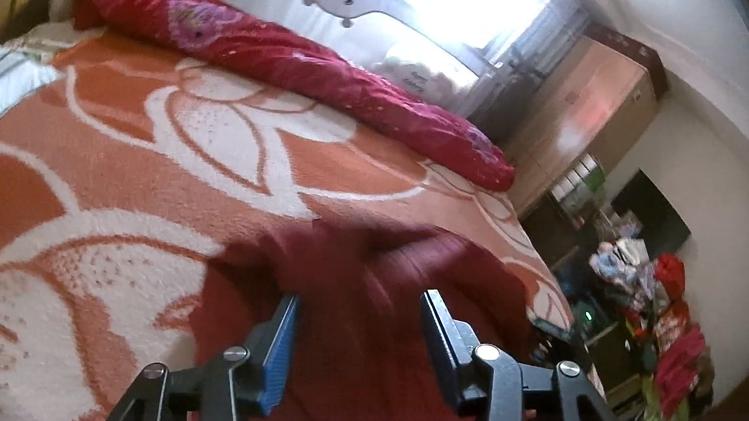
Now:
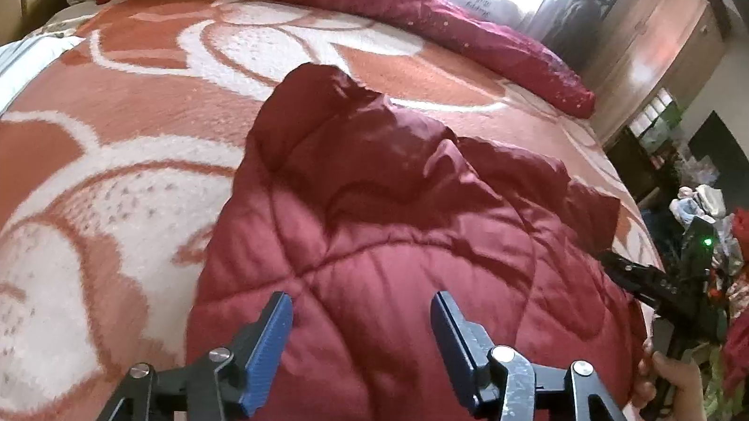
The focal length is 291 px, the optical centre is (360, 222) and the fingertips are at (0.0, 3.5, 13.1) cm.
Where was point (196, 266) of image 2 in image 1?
[172, 331]
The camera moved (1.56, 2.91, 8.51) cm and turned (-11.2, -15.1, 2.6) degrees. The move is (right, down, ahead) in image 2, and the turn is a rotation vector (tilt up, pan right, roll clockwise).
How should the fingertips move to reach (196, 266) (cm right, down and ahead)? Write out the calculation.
Match in image 1: (172, 331)
Lens distortion: too large to triangulate
Depth by eye ~ 19.8 cm
Right of the camera ~ -12.7 cm
Down from the camera ~ 3.4 cm
From the fingertips = (right, down, depth) - fingertips = (-12.7, 3.4, 19.8) - (0.0, 3.5, 13.1) = (-12.7, -0.1, 6.7) cm
Would the fingertips close on that exact spot? no
